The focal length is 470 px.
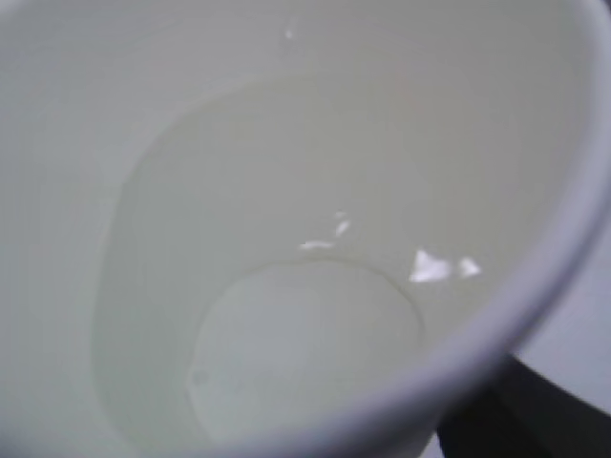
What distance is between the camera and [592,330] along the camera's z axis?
0.280 m

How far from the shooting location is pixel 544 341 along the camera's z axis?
0.926ft

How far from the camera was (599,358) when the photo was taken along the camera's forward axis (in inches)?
10.57

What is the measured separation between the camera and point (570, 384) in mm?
264

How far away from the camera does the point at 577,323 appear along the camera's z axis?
0.285 m

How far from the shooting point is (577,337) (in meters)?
0.279
